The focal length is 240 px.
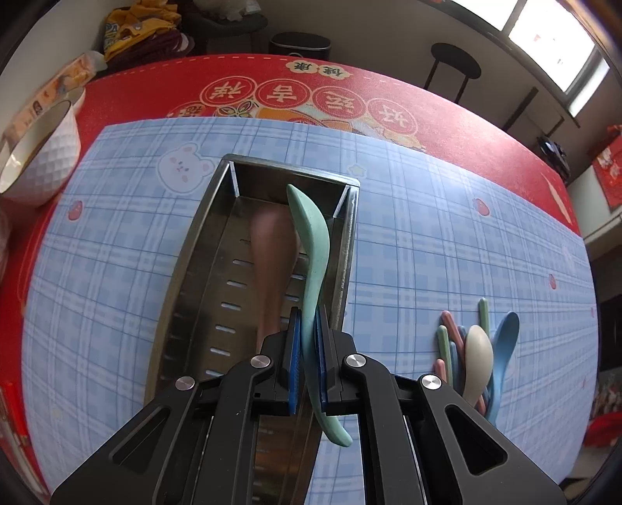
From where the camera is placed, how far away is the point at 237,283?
15.9cm

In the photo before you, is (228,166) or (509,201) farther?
(509,201)

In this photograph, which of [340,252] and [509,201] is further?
[509,201]

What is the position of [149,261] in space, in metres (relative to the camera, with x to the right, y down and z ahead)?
(-0.121, 0.002, 0.156)

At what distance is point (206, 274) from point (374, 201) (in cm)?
14.8

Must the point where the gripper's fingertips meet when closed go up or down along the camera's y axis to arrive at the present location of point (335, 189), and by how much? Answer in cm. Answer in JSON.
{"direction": "up", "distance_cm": 8.3}

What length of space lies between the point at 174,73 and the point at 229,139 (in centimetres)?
23.6

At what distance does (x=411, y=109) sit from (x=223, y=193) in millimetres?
295

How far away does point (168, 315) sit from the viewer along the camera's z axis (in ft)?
0.357

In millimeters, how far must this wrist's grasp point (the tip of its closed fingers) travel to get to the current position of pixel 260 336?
38

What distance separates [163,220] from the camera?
0.169m

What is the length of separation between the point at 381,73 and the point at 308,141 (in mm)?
988

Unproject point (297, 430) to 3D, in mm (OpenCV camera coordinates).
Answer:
(-6, 111, 126)

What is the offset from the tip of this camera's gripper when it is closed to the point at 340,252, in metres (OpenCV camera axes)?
(0.018, -0.040, 0.006)

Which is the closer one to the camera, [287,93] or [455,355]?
[455,355]

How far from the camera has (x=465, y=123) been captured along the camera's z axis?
29.6 cm

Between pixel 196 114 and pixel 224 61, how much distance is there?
16.4 cm

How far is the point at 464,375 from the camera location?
145 millimetres

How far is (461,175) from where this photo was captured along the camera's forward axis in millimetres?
236

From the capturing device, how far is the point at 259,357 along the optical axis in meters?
0.078

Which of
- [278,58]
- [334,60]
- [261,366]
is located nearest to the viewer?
[261,366]

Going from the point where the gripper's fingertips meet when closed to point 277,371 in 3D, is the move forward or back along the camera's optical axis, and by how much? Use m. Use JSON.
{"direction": "back", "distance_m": 0.055}

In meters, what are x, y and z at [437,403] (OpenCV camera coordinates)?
(0.037, 0.041, 0.051)

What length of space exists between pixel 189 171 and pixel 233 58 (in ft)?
0.897

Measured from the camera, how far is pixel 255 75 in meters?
0.261

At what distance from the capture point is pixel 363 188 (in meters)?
0.203

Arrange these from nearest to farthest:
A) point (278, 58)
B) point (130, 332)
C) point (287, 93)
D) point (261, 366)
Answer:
point (261, 366), point (130, 332), point (287, 93), point (278, 58)
